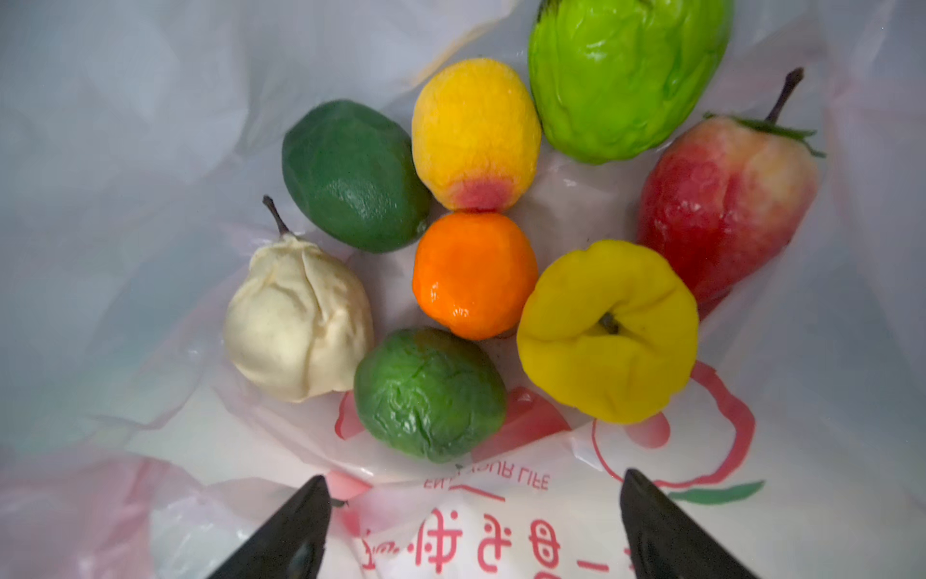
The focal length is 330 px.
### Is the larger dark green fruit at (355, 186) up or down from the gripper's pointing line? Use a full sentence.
In the gripper's own frame, the vertical direction toward the larger dark green fruit at (355, 186) is up.

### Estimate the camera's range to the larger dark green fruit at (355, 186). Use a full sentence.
Judging by eye, the larger dark green fruit at (355, 186) is 15.4 cm from the camera.

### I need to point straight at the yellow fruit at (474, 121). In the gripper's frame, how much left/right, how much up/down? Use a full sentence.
The alignment correction needed for the yellow fruit at (474, 121) in the gripper's frame is 0.4 cm to the right and 8.9 cm up.

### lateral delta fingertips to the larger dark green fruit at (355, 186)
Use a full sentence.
Laterally, the larger dark green fruit at (355, 186) lies away from the gripper tips by 5.2 cm to the left.

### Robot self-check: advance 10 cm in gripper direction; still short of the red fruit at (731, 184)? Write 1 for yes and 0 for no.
0

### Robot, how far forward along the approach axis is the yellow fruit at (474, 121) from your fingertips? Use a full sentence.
Only counting the approach direction, the yellow fruit at (474, 121) is forward of the fingertip plane by 9.3 cm.

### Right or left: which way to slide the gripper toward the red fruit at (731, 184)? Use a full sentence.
Relative to my fingers, the red fruit at (731, 184) is on my right.

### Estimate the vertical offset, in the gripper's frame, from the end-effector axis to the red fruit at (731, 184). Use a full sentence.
For the arm to point straight at the red fruit at (731, 184), its up/down shift in the gripper's own frame is 6.9 cm up.

